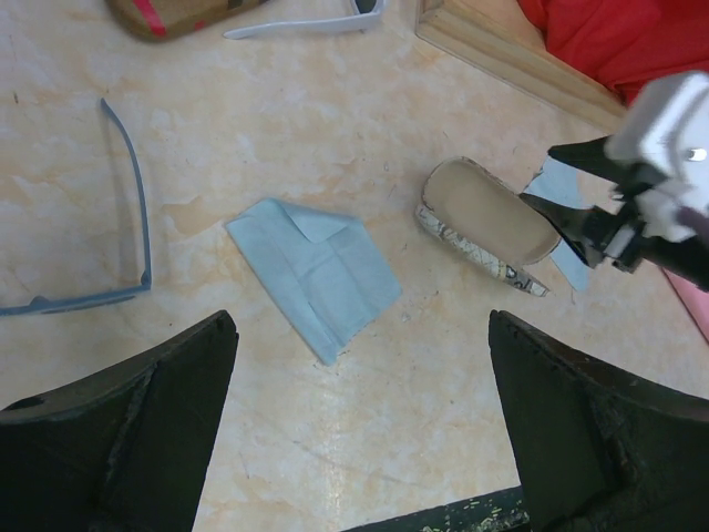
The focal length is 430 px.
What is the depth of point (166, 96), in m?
0.337
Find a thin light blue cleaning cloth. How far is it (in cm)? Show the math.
Pixel: (316, 261)
Edge pixels: (276, 199), (362, 328)
Size in pixels = √((362 − 276)² + (328 − 199)²) = 155 px
Actual size ≈ 12.9 cm
Distance from the camera = focal length × actual size ÷ size in pixels = 430 × 12.9 ÷ 155 = 35.8 cm
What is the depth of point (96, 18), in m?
0.325
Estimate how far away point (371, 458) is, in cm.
35.4
